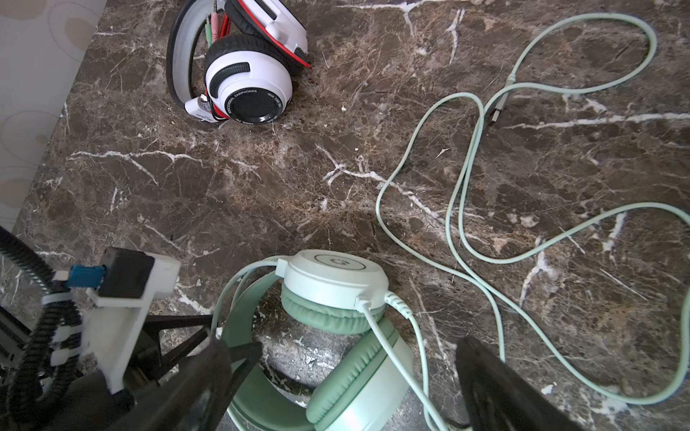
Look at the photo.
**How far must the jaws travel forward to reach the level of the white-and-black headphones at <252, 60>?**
23.4 cm

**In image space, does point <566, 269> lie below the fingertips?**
No

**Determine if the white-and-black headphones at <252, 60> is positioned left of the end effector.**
Yes

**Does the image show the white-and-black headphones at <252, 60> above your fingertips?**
Yes

